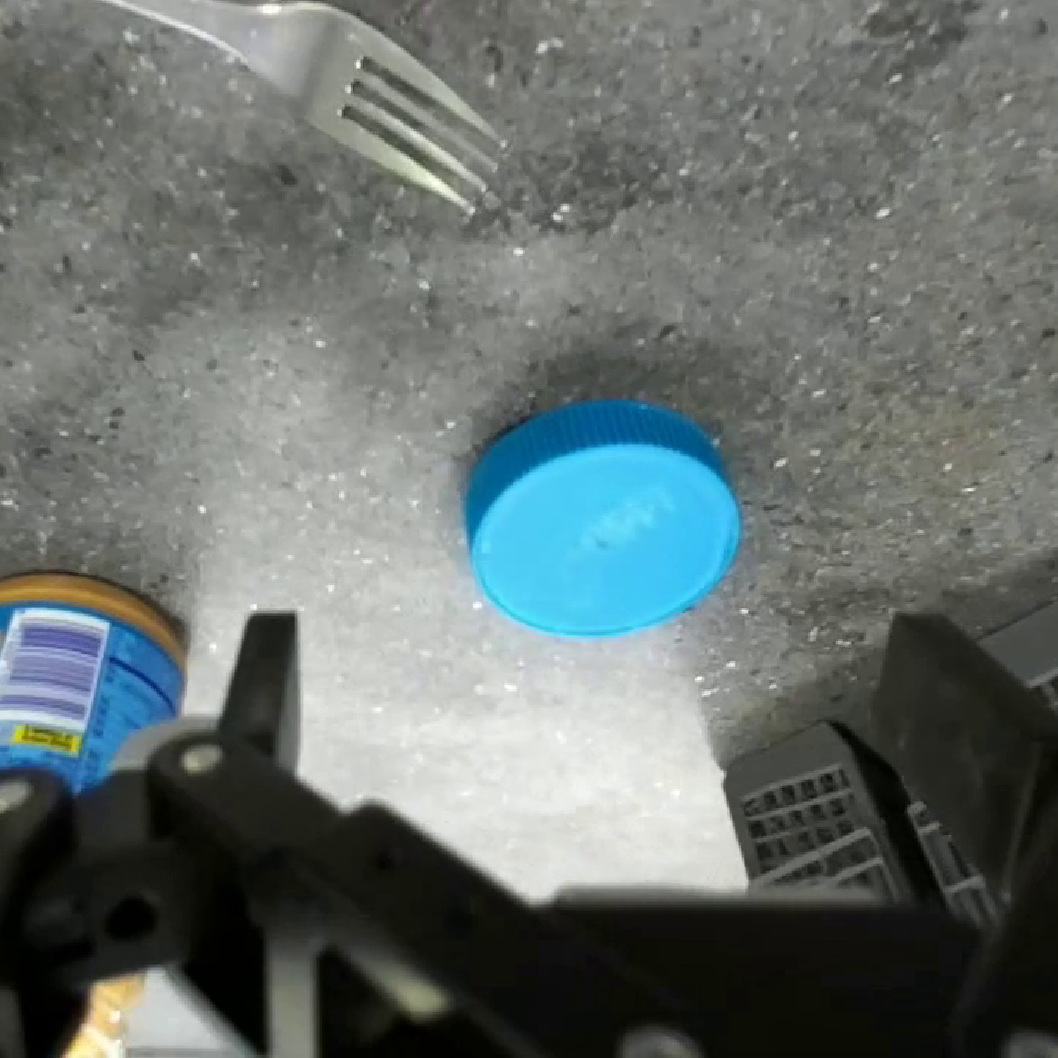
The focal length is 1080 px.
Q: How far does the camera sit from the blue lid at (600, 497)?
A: 0.270m
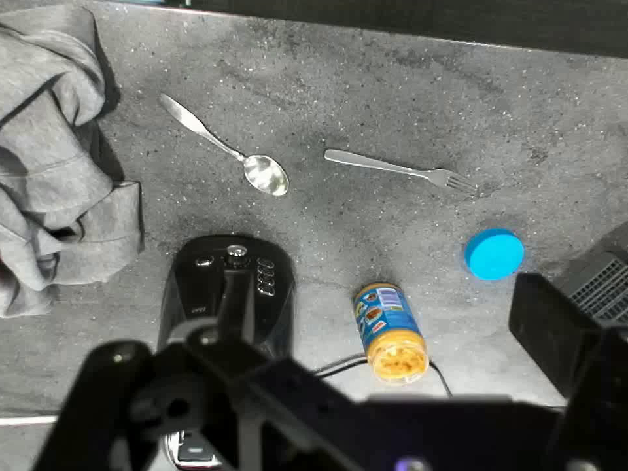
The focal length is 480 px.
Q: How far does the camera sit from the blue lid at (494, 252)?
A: 0.617m
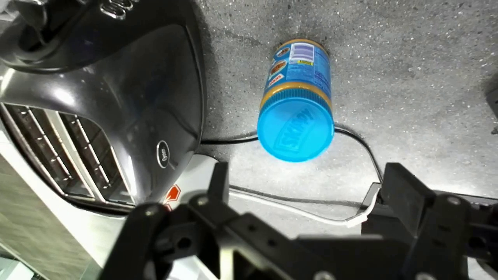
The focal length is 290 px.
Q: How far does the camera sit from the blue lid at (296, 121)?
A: 0.267m
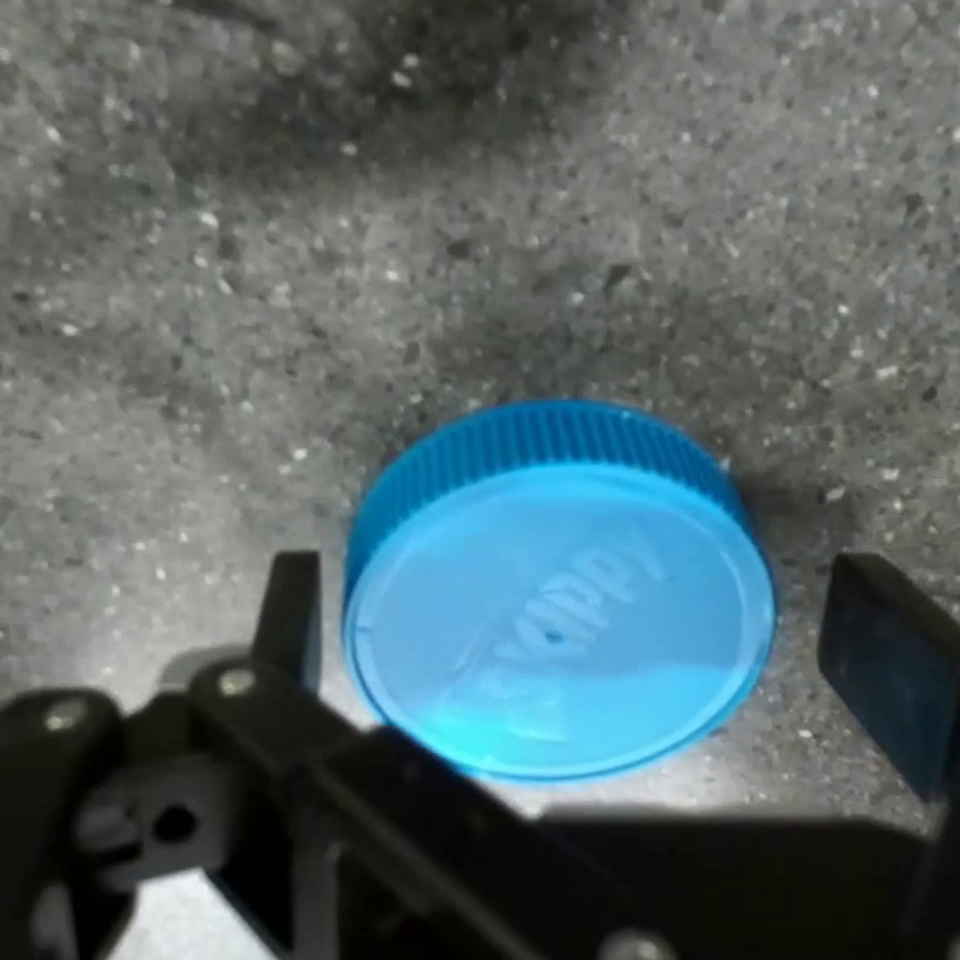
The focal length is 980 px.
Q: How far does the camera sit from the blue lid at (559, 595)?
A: 0.149m
